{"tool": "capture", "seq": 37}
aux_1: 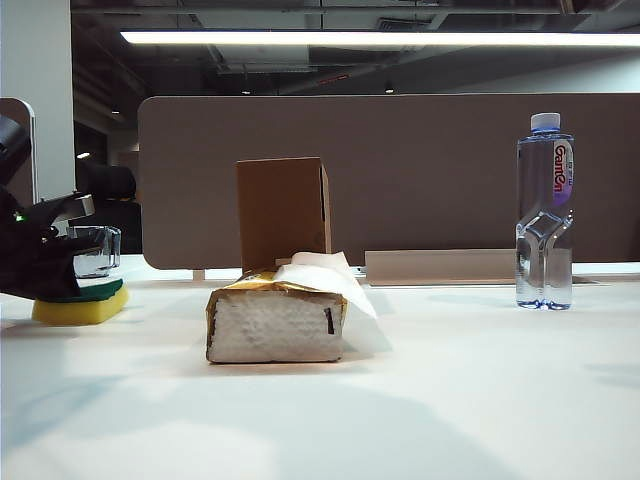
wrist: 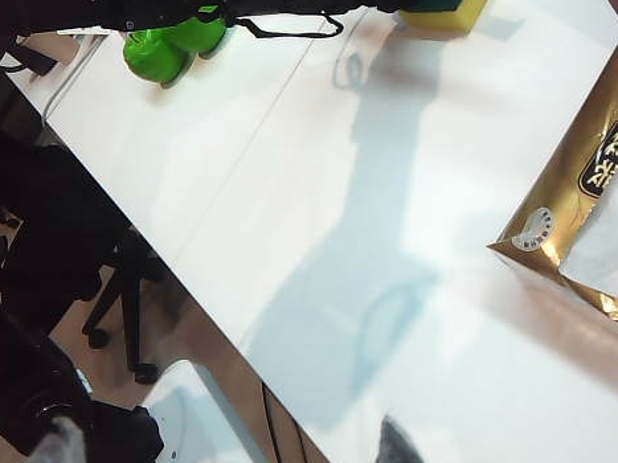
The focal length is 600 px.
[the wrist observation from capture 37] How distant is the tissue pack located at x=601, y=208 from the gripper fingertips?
0.243 metres

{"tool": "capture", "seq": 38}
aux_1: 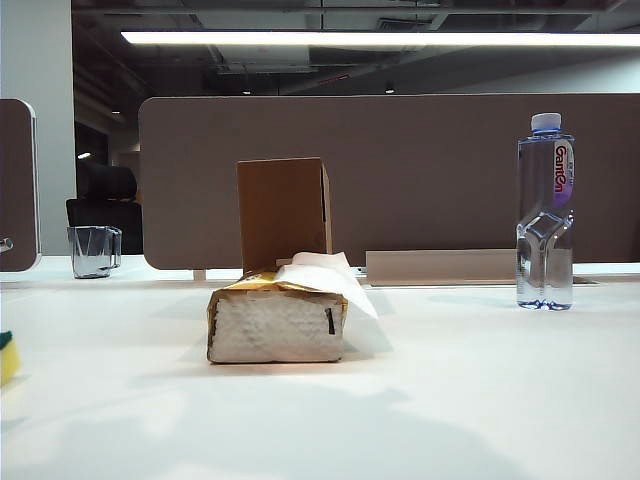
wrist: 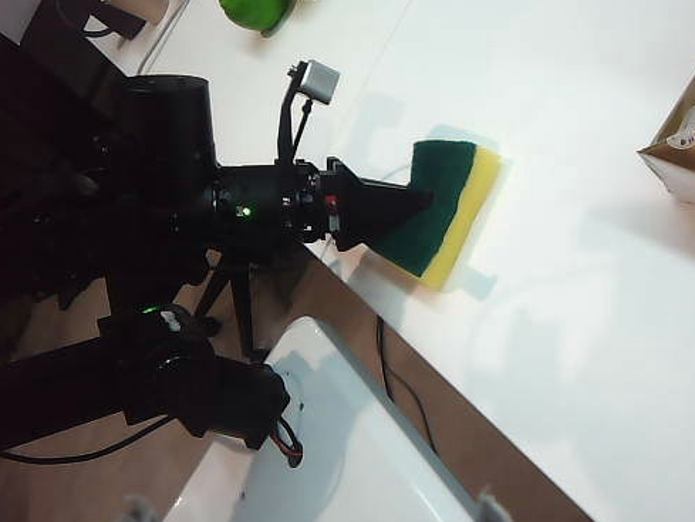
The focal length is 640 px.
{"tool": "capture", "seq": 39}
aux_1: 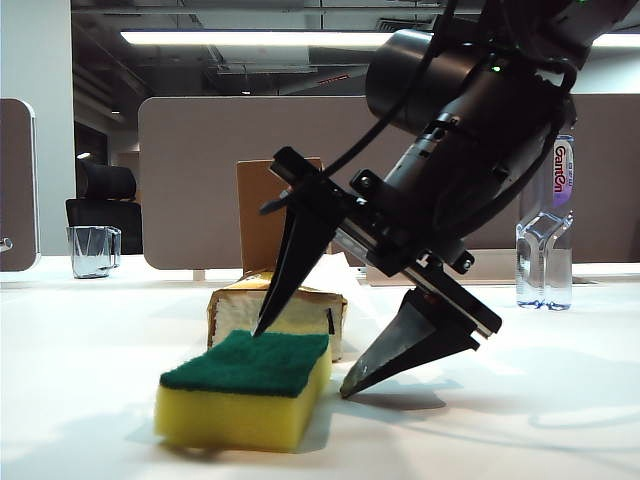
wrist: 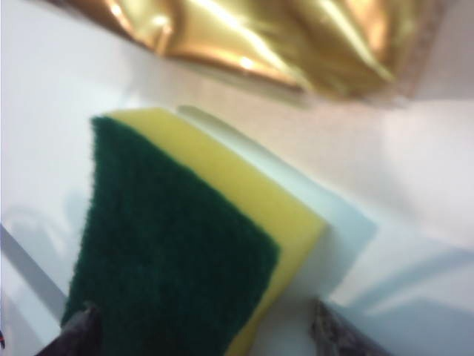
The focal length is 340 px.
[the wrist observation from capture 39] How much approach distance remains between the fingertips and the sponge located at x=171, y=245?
0.012 metres

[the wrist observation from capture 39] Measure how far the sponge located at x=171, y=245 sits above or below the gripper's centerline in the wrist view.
up 0.013 metres

